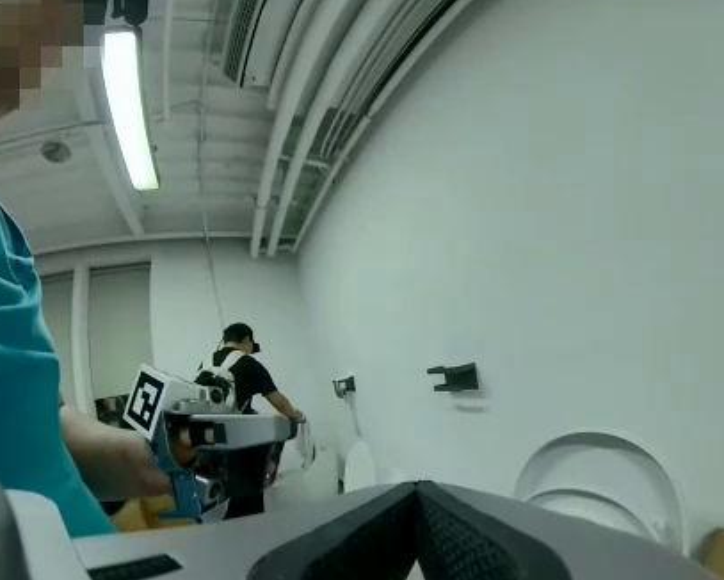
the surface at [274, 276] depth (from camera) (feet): 9.8
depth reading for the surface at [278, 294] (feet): 9.7
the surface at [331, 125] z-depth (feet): 5.2
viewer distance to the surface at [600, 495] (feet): 0.8
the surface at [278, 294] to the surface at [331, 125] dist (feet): 6.0
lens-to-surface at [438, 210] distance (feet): 3.4
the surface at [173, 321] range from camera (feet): 8.1
